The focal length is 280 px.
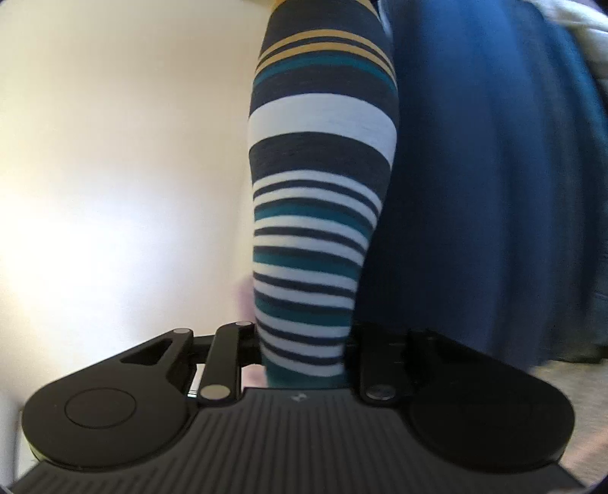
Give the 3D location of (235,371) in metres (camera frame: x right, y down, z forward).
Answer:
(-0.020, 0.033, 0.073)

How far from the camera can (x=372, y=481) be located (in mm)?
38

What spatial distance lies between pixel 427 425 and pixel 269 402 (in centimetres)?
3.7

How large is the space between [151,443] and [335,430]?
1.56 inches

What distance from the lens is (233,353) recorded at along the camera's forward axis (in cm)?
8.2

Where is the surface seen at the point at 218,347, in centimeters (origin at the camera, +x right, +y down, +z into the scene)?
(-2.8, 3.0, 8.5)

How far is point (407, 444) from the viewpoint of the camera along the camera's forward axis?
0.149ft

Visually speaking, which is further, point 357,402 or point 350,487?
point 357,402

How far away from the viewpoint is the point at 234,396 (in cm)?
6.3

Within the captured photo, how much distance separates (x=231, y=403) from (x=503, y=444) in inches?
2.51

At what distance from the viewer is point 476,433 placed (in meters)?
0.04

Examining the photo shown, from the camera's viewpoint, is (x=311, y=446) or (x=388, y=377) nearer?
(x=311, y=446)

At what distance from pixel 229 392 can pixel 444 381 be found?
56 millimetres

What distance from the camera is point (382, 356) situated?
8.0 cm

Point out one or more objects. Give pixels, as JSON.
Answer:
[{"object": "cream wall", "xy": [124, 170]}, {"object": "dark blue cloth", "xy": [493, 189]}, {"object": "long striped sock", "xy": [319, 212]}]

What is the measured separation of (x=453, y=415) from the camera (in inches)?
1.98

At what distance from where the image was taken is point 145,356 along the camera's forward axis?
77 mm
